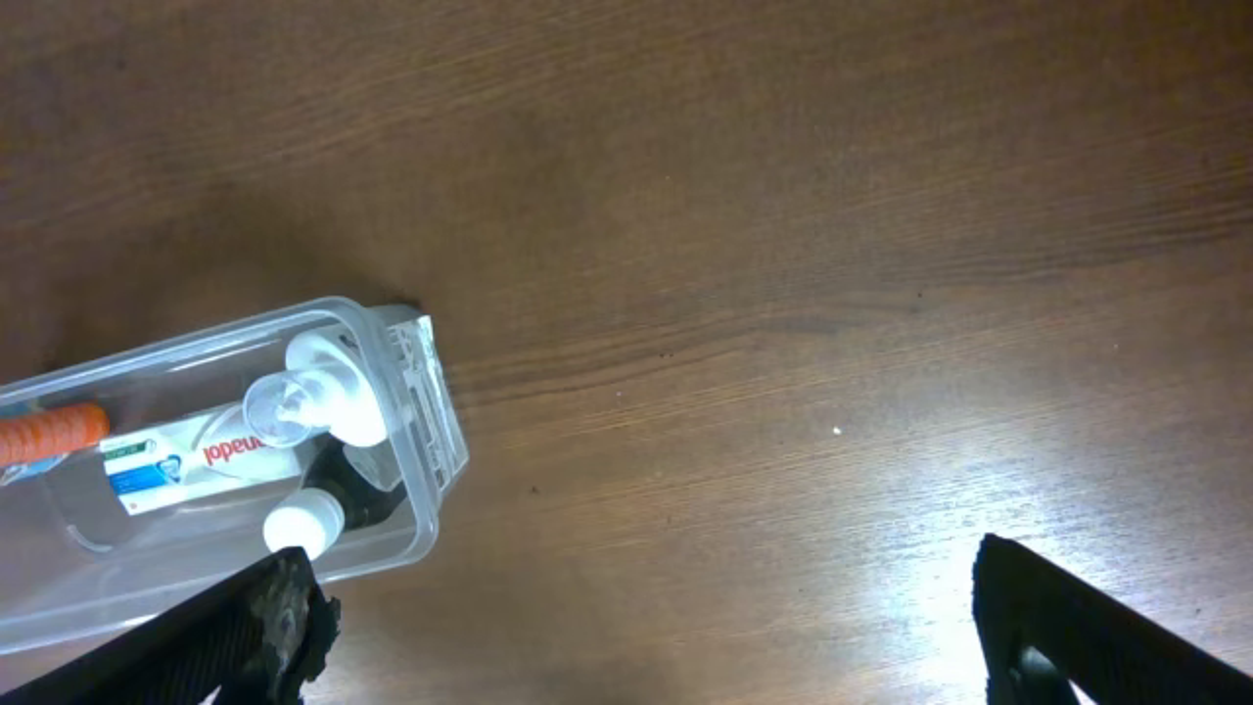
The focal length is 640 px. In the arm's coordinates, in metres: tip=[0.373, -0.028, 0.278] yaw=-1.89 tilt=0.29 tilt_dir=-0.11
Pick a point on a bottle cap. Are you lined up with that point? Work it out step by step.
Bottle cap: pixel (306, 517)
Going straight down, the gripper lands at: (653, 339)
Offset right in the picture ≈ -0.155 m
Offset up in the picture ≈ -0.069 m
Picture right, in the arm's axes = (cos(yaw), sin(yaw)) = (cos(-1.89), sin(-1.89)) = (-0.314, -0.949)
Picture up, in the arm's axes = (-sin(yaw), cos(yaw)) = (0.949, -0.314)
Move = offset right × picture right + offset up × picture up = -0.155 × (-0.314, -0.949) + (-0.069) × (0.949, -0.314) = (-0.017, 0.169) m
Goal = tip + move = (0.373, -0.028) + (-0.017, 0.169) = (0.356, 0.141) m
Length of the move = √((-0.017)² + 0.169²) = 0.170 m
Lined up (within 0.02 m)? 0.170 ≥ 0.02, so no
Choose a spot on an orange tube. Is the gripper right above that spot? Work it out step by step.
Orange tube: pixel (46, 433)
Going straight down, the gripper lands at: (653, 339)
Offset right in the picture ≈ -0.354 m
Offset up in the picture ≈ -0.056 m
Picture right, in the arm's axes = (cos(yaw), sin(yaw)) = (cos(-1.89), sin(-1.89)) = (-0.314, -0.949)
Picture up, in the arm's axes = (-sin(yaw), cos(yaw)) = (0.949, -0.314)
Move = offset right × picture right + offset up × picture up = -0.354 × (-0.314, -0.949) + (-0.056) × (0.949, -0.314) = (0.058, 0.354) m
Goal = tip + move = (0.373, -0.028) + (0.058, 0.354) = (0.431, 0.326) m
Length of the move = √(0.058² + 0.354²) = 0.359 m
Lined up (within 0.02 m)? 0.359 ≥ 0.02, so no
